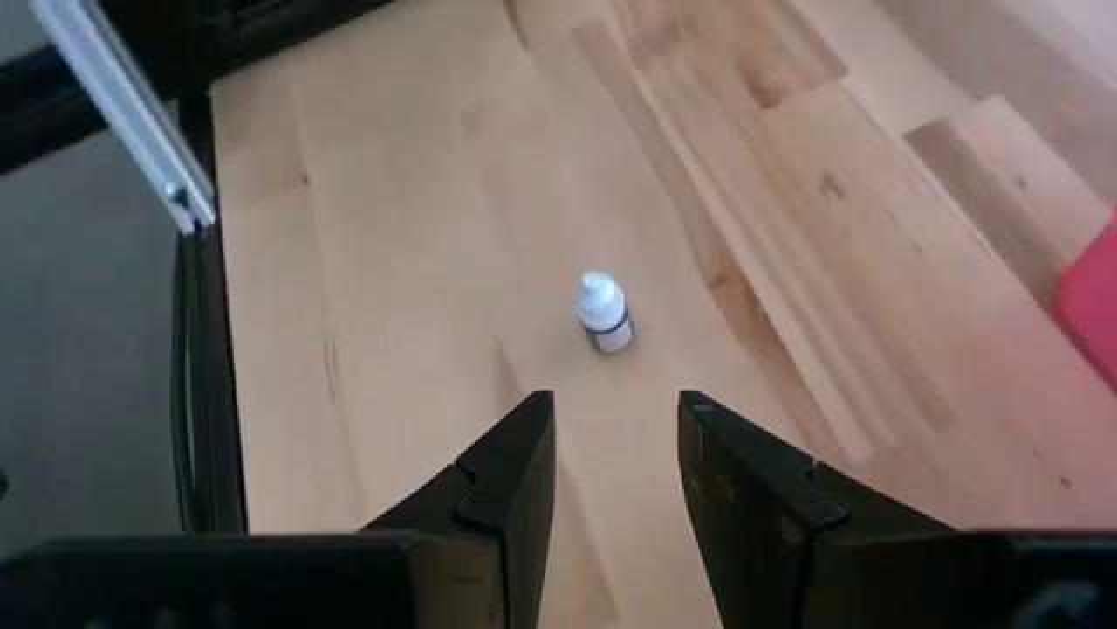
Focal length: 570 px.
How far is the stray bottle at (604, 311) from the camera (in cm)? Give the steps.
Real size ≈ 1.7 cm
Endpoints: (580, 319), (625, 306)
Apparent size = √((625 - 580)² + (319 - 306)²) = 47 px
Depth = focal length × real size / apparent size = 570 × 1.7 / 47 = 20.6 cm
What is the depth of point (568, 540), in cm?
20.9
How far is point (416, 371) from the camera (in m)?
0.24
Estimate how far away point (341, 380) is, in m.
0.25
